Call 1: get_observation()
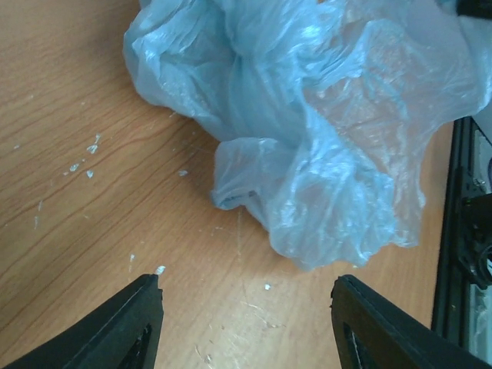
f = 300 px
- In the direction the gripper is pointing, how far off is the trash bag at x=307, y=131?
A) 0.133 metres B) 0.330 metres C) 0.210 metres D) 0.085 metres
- D
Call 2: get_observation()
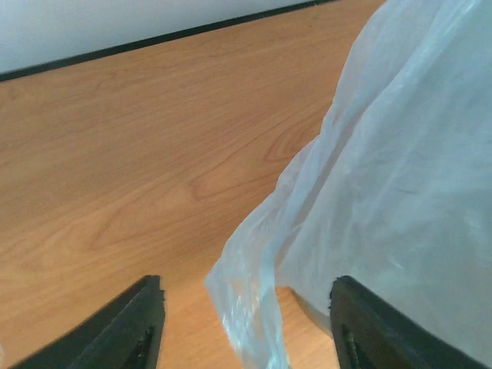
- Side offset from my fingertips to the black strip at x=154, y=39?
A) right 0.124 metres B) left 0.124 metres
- B
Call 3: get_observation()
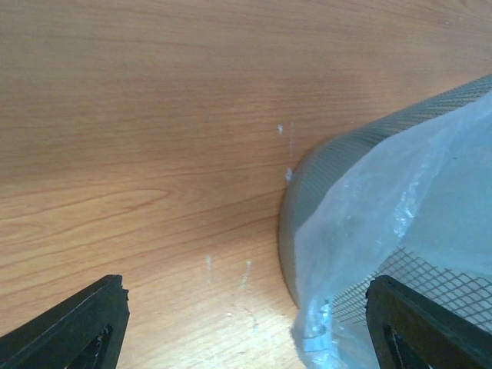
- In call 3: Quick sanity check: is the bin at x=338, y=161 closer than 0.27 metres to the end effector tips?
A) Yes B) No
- A
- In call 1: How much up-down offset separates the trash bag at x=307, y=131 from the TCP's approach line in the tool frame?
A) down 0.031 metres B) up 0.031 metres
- B
